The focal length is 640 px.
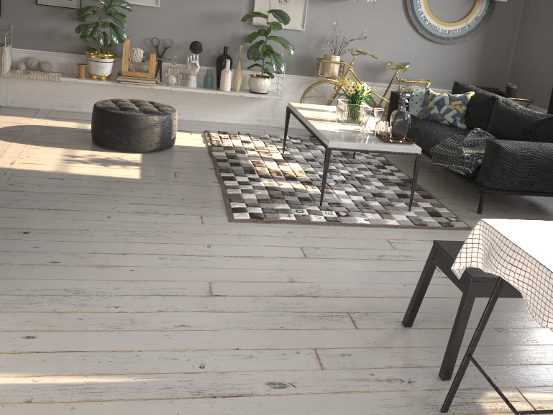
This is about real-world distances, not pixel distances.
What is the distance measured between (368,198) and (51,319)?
8.95 feet

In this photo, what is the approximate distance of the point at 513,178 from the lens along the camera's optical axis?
15.7ft

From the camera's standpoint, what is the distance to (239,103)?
22.9 feet

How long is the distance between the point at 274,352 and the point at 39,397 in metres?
0.93

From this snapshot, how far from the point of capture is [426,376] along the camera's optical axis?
2.74 metres

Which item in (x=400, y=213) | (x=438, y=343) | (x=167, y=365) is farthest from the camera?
(x=400, y=213)

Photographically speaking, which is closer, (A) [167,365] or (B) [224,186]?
(A) [167,365]

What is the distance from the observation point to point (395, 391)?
2.62 m

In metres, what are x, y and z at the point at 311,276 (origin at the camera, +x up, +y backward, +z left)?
(-0.38, -3.54, -0.19)

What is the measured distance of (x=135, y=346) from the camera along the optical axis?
273 centimetres

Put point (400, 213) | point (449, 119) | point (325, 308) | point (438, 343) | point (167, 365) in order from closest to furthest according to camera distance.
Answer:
point (167, 365) → point (438, 343) → point (325, 308) → point (400, 213) → point (449, 119)

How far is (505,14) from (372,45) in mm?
1666

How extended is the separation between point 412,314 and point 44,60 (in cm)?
494

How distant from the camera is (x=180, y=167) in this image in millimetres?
5191

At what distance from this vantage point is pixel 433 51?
7.17 meters

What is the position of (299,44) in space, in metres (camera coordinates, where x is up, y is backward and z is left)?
(1.79, -6.87, -0.25)

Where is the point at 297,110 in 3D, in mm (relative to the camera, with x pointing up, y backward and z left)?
(837, -5437, -179)

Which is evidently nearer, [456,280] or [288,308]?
[456,280]

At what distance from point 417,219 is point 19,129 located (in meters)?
3.59

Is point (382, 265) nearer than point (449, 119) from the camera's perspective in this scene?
Yes

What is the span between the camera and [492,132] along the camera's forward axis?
5.66 m

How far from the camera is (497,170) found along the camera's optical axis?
4765 mm

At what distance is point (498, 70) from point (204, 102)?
3519 mm
